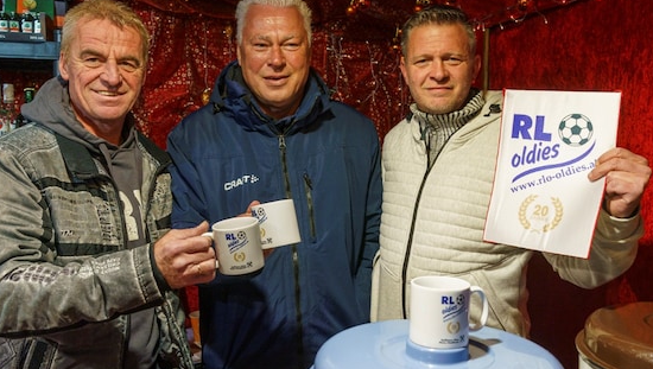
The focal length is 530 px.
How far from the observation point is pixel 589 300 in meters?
2.37

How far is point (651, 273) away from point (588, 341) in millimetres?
1140

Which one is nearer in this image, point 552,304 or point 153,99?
point 552,304

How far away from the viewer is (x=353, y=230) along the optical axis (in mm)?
1886

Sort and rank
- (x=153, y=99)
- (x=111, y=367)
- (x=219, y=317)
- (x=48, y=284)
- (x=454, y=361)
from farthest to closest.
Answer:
(x=153, y=99) → (x=219, y=317) → (x=111, y=367) → (x=48, y=284) → (x=454, y=361)

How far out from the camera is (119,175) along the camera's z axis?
5.30ft

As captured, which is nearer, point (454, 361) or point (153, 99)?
point (454, 361)

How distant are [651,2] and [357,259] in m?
1.46

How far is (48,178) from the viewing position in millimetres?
1378

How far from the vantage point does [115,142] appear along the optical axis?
65.2 inches

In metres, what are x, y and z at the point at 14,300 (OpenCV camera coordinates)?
(-0.71, 0.26, 1.20)

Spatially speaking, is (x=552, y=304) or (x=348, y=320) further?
(x=552, y=304)

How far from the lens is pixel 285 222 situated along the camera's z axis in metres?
1.48

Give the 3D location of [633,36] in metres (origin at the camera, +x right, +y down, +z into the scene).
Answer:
(1.21, -0.59, 2.09)

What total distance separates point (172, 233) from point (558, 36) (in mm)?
2116

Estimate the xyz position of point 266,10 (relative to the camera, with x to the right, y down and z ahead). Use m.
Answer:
(-0.22, -0.63, 1.90)

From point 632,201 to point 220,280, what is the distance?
1201mm

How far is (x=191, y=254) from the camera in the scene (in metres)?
1.21

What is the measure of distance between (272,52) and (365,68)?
6.71 ft

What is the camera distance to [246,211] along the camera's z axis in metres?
1.72

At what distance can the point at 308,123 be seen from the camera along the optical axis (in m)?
1.90

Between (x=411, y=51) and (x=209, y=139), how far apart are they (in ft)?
2.49

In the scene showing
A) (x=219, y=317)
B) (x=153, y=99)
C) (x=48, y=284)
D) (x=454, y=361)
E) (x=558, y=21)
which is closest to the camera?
(x=454, y=361)
